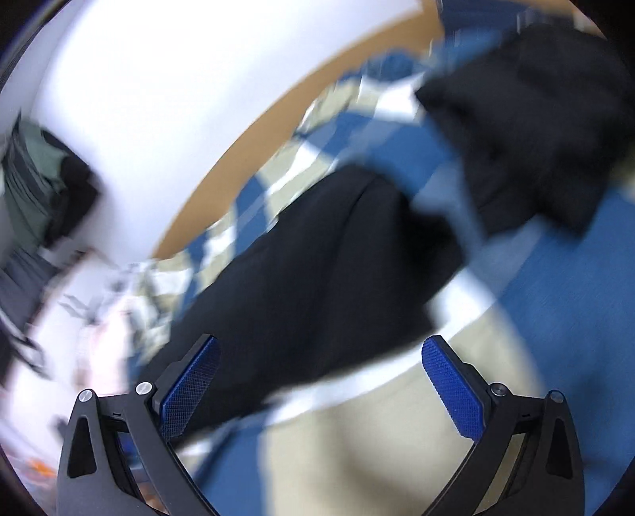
the spot at x=169, y=240 camera range: 1093 millimetres.
the spot at x=393, y=446 camera range: 104 millimetres.
distant one of the spot at x=493, y=336, the spot at x=146, y=154: The spot at x=146, y=154.
the spot at x=161, y=243 depth from viewpoint: 1105 millimetres.
camera-to-spot at x=468, y=92 distance: 119 millimetres.
depth to the spot at x=210, y=192: 963 millimetres.
direct distance the spot at x=493, y=336–the spot at x=468, y=92: 167 millimetres.
